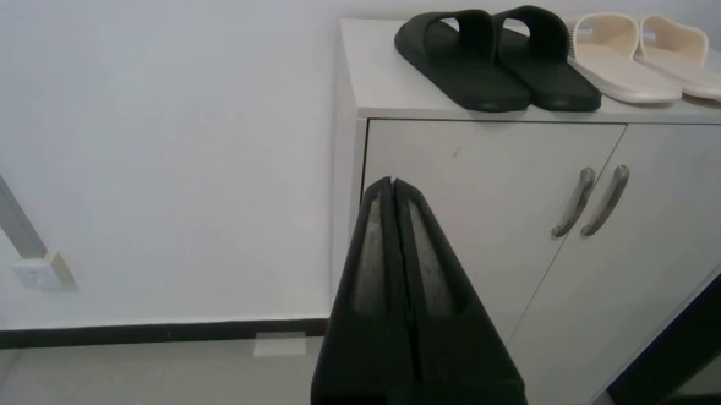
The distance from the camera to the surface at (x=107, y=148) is 20.5 inches.
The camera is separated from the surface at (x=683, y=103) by 12.3 inches.
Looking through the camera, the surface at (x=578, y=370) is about 22.0 inches away.
